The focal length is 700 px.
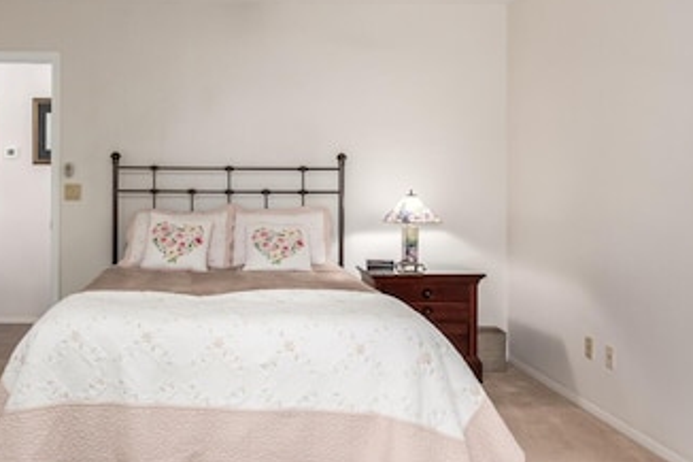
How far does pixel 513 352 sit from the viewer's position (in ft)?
16.4

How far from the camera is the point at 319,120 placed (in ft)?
15.6

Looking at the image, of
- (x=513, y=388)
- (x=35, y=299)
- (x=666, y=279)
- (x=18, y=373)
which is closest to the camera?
(x=18, y=373)

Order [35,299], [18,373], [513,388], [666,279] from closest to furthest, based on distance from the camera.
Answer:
[18,373], [666,279], [513,388], [35,299]

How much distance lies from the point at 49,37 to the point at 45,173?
5.07 ft

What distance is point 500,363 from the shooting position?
15.5ft

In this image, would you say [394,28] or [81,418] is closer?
[81,418]

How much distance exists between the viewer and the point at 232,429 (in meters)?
2.45

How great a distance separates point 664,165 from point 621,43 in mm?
684

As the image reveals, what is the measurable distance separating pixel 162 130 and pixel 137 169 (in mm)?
311

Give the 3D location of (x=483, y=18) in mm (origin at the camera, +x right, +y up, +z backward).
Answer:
(922, 1474, -4950)

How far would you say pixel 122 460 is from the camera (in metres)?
2.39

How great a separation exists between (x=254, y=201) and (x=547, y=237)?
1848mm

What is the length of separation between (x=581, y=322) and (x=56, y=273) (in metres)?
3.19

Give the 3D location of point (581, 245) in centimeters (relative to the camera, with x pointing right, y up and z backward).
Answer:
(123, -7, -402)

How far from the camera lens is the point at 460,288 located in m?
4.37

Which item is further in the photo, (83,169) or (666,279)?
(83,169)

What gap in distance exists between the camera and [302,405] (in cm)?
250

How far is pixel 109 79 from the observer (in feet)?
14.8

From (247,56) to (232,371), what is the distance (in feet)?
9.07

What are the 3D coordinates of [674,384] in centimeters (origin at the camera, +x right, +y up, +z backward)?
(135, -63, -323)

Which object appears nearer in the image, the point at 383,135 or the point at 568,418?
the point at 568,418

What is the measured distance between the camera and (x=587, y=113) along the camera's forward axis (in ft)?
12.8
